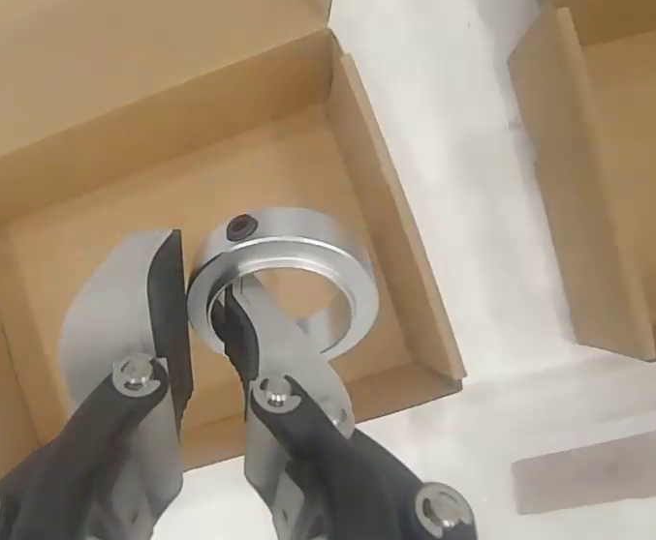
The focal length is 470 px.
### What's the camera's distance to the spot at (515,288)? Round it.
0.36 m.

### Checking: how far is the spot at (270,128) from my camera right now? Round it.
0.35 m.

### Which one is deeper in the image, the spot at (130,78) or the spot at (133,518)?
The spot at (130,78).

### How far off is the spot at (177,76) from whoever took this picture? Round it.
0.29 m.

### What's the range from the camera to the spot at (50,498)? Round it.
0.06 m.

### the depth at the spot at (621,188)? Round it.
0.36 m.

